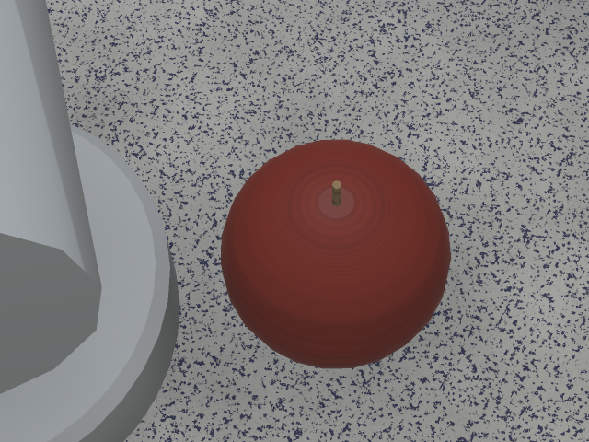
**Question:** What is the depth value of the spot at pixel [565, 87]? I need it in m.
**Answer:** Maybe 0.415 m.

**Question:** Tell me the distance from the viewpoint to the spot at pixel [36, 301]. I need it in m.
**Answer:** Roughly 0.252 m from the viewpoint.

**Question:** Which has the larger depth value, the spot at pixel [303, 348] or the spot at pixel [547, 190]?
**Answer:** The spot at pixel [547, 190].

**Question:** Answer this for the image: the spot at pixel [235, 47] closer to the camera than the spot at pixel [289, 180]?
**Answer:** no

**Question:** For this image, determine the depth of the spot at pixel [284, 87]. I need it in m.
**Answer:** I'd estimate 0.418 m.

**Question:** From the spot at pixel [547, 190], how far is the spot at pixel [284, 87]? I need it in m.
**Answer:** They're about 0.103 m apart.

